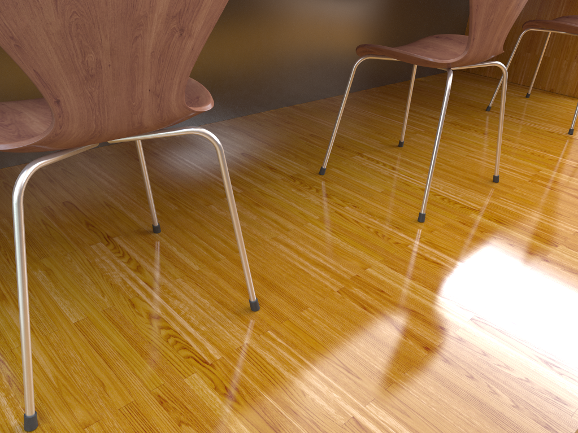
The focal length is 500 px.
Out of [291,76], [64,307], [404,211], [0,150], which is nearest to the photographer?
[0,150]

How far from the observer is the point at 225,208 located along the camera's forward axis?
130 centimetres

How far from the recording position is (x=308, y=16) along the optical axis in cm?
200

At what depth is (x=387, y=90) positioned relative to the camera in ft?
8.07

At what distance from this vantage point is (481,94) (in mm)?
2494

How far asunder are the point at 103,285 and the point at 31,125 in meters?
0.38

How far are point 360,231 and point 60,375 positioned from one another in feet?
2.41

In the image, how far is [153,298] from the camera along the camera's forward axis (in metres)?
0.97

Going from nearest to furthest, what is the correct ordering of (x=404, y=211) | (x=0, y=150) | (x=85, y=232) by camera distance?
(x=0, y=150)
(x=85, y=232)
(x=404, y=211)

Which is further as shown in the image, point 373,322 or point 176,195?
point 176,195

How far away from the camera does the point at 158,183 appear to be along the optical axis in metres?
1.41

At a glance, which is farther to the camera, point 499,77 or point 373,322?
point 499,77

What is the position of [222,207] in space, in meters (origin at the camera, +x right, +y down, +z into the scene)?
(-0.17, -0.02, 1.31)

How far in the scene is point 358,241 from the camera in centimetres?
120

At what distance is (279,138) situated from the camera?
1.78 meters

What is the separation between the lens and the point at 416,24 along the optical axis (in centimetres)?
251

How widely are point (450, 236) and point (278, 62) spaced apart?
3.56 feet

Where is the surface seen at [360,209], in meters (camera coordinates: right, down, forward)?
(0.19, -0.02, 1.34)

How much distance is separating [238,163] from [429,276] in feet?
2.39

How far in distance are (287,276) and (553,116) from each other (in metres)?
1.76

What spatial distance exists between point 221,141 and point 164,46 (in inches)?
42.5

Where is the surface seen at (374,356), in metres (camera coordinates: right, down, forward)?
(0.15, 0.24, 0.87)

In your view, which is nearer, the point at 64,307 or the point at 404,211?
the point at 64,307
